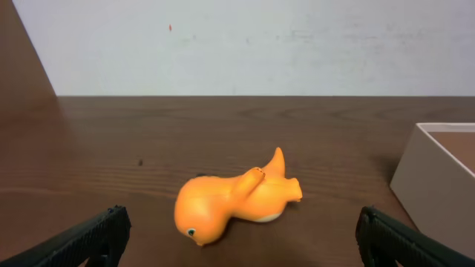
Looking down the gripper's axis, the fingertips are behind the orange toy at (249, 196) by 0.125 m.
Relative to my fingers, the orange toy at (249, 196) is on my right.
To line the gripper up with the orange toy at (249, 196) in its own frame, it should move 0.011 m to the right and 0.097 m down.
